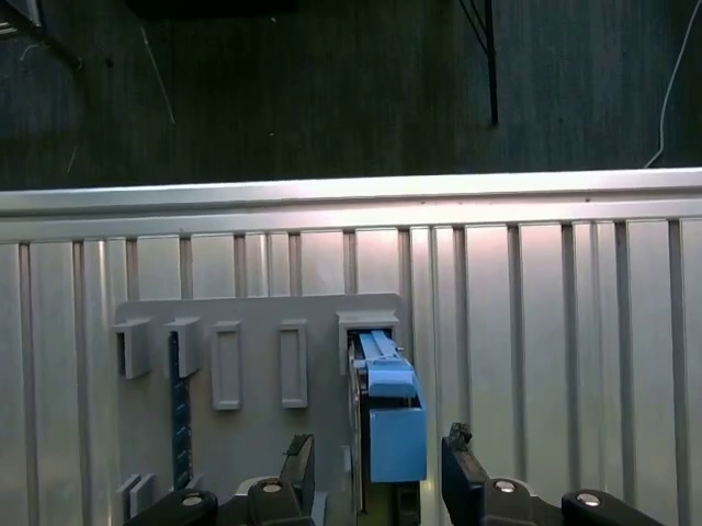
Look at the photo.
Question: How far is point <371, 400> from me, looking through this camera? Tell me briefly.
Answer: In this image, the depth of point <371, 400> is roughly 159 millimetres.

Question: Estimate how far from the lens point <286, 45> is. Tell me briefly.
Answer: The range from the camera to point <286, 45> is 1133 millimetres.

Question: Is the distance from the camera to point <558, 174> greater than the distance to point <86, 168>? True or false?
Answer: false

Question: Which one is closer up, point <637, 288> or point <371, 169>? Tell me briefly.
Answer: Between point <637, 288> and point <371, 169>, the one more in the foreground is point <637, 288>.

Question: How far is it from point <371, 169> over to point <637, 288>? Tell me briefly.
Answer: The distance of point <371, 169> from point <637, 288> is about 871 millimetres.

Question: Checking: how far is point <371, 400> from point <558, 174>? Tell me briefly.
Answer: Point <558, 174> lies at a distance from point <371, 400> of about 243 millimetres.

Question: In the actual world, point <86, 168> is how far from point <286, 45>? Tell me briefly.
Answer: Point <286, 45> lies at a distance from point <86, 168> of about 617 millimetres.

